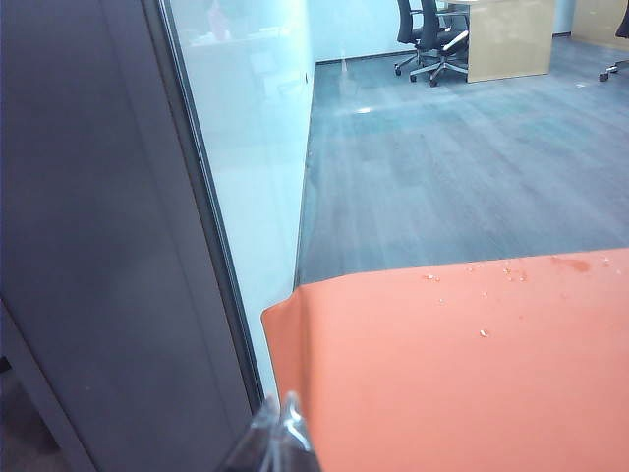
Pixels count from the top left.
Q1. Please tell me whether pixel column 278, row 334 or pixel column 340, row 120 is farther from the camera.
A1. pixel column 340, row 120

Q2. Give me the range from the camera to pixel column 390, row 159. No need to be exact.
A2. about 2.8 meters

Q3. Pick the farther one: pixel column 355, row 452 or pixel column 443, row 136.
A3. pixel column 443, row 136

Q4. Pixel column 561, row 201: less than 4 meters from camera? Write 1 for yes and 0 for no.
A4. 1

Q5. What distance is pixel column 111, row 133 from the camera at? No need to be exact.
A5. about 0.4 meters

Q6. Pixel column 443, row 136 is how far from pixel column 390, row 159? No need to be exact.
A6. about 0.5 meters

